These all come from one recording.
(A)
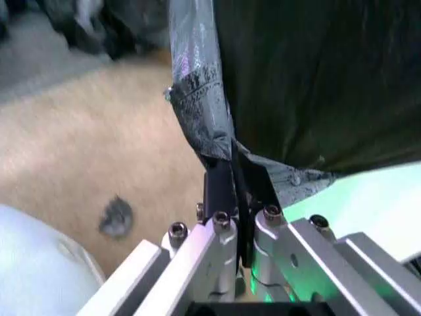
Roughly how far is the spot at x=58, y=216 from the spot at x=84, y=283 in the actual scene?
26.7 cm
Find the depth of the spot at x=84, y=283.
22.3 cm
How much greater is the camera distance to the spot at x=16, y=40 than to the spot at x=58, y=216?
22.6 cm
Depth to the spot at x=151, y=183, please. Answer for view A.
48.5 cm
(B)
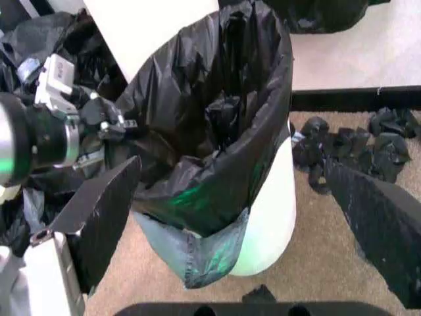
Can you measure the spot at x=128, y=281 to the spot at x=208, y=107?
38.8 cm
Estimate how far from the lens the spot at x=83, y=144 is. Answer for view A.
51.3 cm
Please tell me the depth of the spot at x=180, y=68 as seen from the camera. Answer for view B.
34.3 cm
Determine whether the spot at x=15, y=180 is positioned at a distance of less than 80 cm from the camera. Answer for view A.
yes
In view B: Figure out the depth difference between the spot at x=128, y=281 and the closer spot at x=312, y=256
11.6 cm
